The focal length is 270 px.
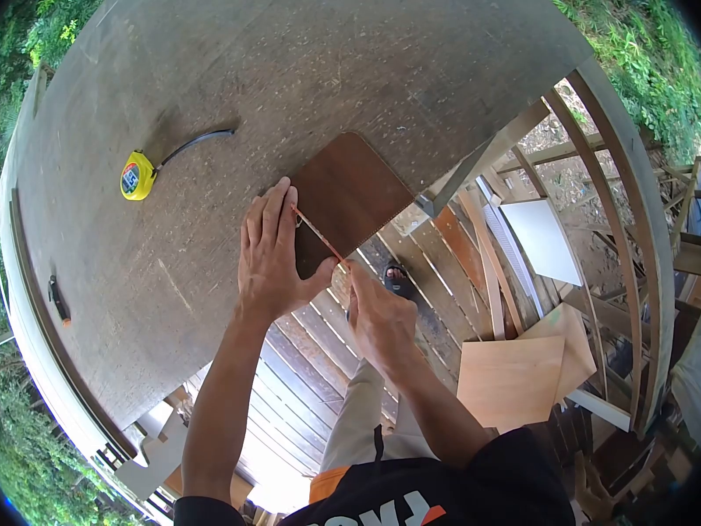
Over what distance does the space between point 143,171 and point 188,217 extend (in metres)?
0.108

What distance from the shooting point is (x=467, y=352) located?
117.0cm

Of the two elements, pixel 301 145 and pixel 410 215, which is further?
pixel 410 215

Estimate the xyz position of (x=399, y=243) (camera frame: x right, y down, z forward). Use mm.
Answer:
(206, -82, 1118)

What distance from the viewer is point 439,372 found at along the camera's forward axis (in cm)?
119.1

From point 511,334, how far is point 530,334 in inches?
4.53

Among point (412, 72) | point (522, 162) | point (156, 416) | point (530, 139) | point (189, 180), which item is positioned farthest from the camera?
point (530, 139)

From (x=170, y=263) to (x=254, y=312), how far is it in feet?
0.603

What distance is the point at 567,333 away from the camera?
39.40 inches

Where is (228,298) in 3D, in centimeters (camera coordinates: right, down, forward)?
(-17.0, 5.1, 34.7)

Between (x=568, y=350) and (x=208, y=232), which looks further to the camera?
(x=568, y=350)

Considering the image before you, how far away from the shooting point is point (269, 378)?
131.3 centimetres

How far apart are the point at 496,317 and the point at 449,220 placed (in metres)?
0.522

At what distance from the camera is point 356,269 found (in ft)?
1.006

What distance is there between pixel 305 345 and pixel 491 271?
3.028 feet

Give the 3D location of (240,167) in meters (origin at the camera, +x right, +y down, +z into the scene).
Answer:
(-0.142, -0.122, 0.310)

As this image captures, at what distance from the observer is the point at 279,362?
128.1 centimetres

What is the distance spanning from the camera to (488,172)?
100.3 centimetres

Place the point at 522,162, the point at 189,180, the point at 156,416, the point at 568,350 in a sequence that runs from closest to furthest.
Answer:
the point at 189,180 < the point at 522,162 < the point at 568,350 < the point at 156,416

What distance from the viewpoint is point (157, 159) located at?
1.056 feet

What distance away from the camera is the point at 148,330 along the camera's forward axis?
379 millimetres

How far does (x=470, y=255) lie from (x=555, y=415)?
4.436 ft

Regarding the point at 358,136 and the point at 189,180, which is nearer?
the point at 358,136
